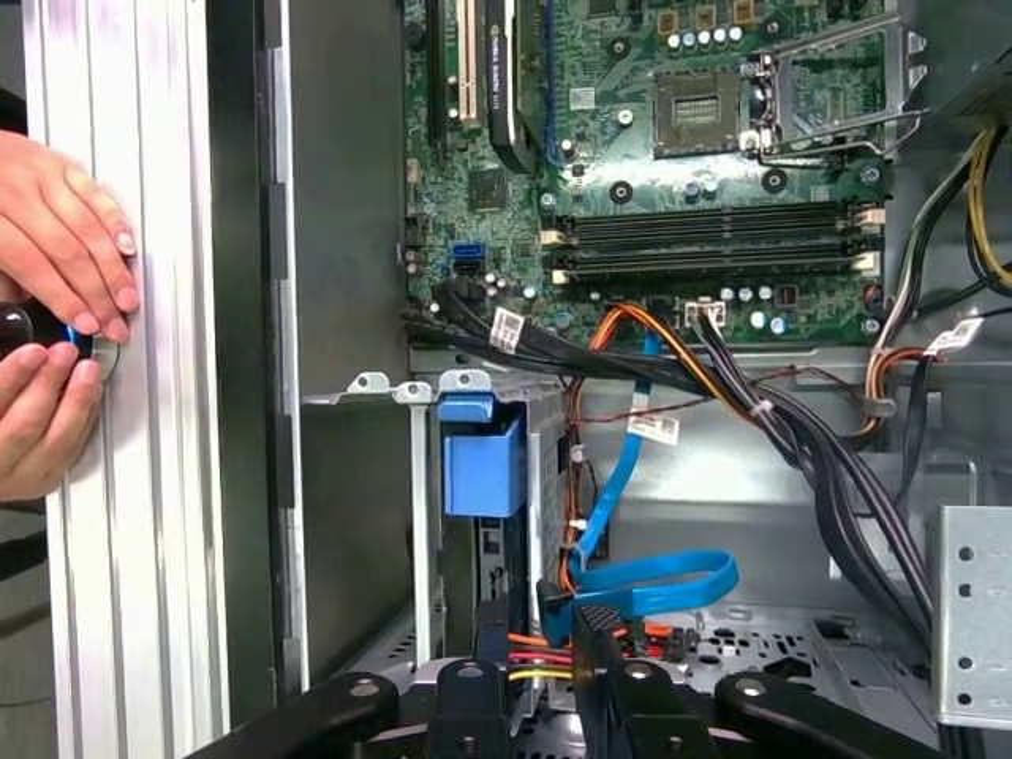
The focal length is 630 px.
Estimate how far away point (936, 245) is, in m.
0.301
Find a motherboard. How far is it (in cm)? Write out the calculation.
Location: (675, 157)
Edge pixels: (406, 167), (888, 173)
Span in pixels = √((888 − 406)² + (173 − 167)²) = 482 px
Actual span ≈ 24.7 cm
Depth = focal length × actual span ÷ span in pixels = 630 × 24.7 ÷ 482 = 32.3 cm
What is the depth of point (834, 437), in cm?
25.3
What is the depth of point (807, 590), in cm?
33.2
